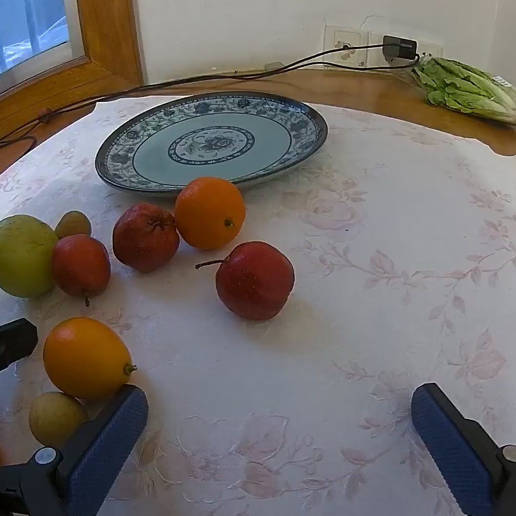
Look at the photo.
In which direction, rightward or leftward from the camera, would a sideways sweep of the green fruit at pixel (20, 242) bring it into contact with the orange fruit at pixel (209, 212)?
Rightward

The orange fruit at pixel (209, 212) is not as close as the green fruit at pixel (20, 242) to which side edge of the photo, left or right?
Left

